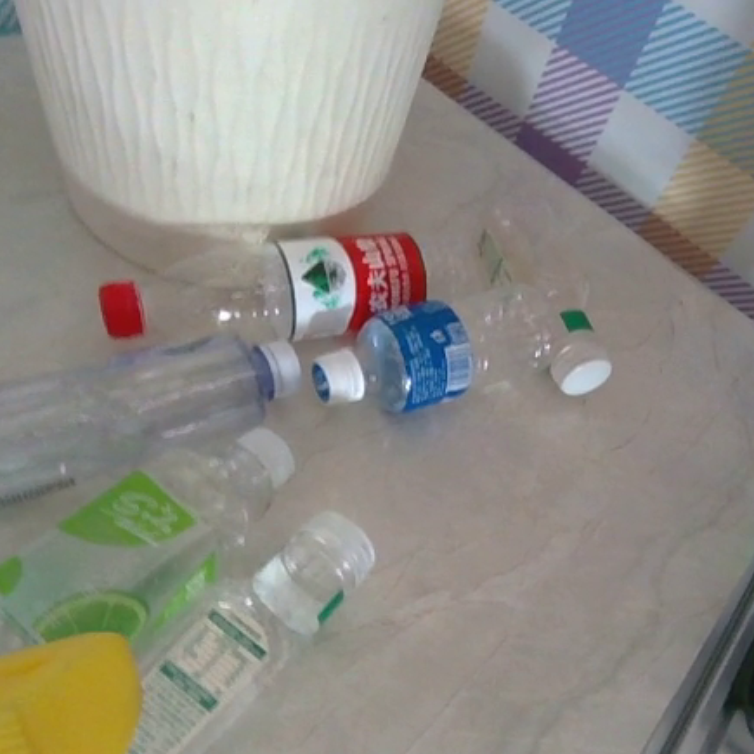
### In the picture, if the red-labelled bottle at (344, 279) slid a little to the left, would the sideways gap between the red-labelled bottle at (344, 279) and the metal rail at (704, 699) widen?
yes

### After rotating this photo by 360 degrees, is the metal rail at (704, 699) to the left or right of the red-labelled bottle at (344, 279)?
right

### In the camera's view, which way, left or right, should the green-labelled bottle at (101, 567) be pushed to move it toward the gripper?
right

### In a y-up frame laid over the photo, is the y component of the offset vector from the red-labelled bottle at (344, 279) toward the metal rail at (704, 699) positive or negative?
negative

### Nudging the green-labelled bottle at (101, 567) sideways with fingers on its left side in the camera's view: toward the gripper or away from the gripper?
toward the gripper

